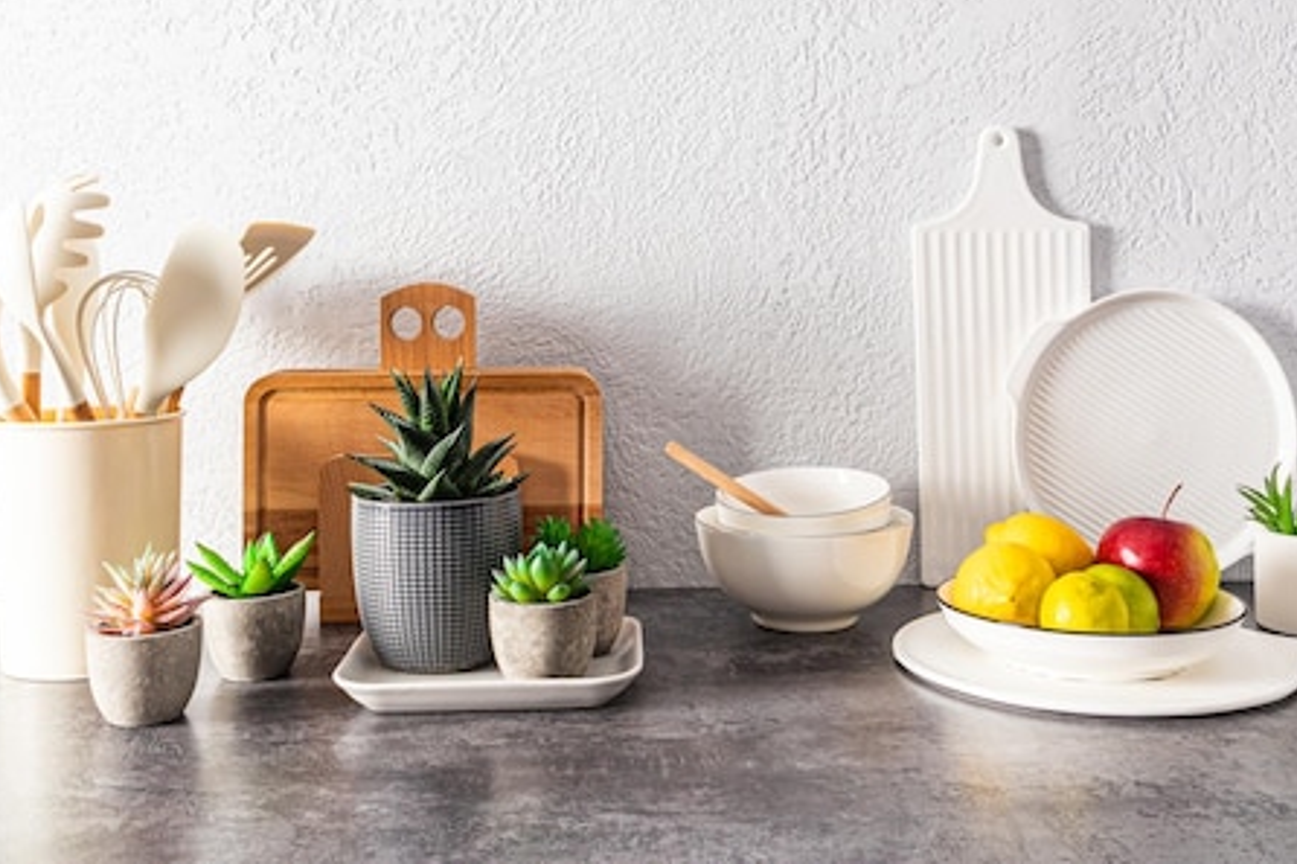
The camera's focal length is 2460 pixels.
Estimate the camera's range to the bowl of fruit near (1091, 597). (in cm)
About 159.8 cm.

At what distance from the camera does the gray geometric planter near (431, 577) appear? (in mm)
About 1616 mm.

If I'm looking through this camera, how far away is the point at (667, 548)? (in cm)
About 191.5 cm.

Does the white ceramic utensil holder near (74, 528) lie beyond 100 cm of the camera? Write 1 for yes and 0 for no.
1

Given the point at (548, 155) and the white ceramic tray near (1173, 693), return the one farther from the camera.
The point at (548, 155).

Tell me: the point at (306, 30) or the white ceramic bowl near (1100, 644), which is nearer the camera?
The white ceramic bowl near (1100, 644).

